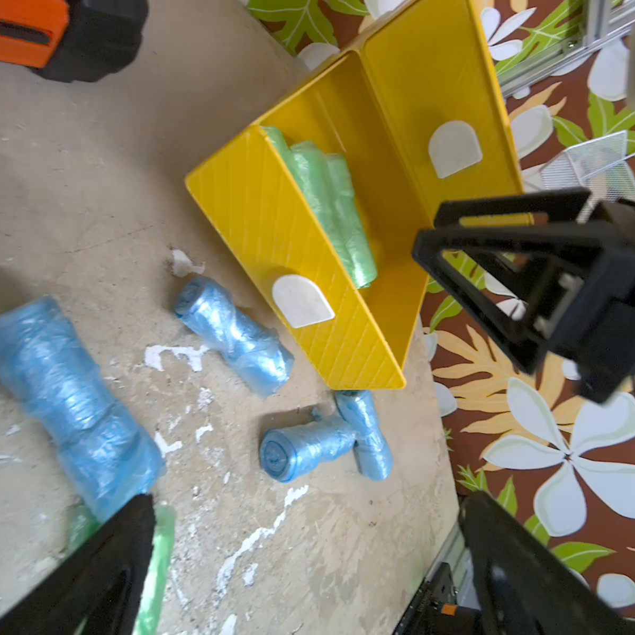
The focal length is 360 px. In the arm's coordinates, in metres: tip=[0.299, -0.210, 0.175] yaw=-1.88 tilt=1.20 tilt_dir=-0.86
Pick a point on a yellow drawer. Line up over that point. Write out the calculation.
Yellow drawer: at (411, 78)
Going straight down, the gripper lands at: (59, 503)
Gap right in the picture ≈ 0.090 m
Gap up in the picture ≈ 0.264 m
Picture right, in the arm's axes = (cos(yaw), sin(yaw)) = (cos(-1.88), sin(-1.88)) = (-0.304, -0.953)
Picture up, in the arm's axes = (-sin(yaw), cos(yaw)) = (0.953, -0.304)
Move = gap right × picture right + gap up × picture up = 0.090 × (-0.304, -0.953) + 0.264 × (0.953, -0.304) = (0.224, -0.166) m
New position = tip + move = (0.299, -0.210) + (0.224, -0.166) = (0.523, -0.376) m
Distance to move = √(0.224² + (-0.166)²) = 0.279 m
Already lined up (within 0.02 m)? 0.279 ≥ 0.02, so no
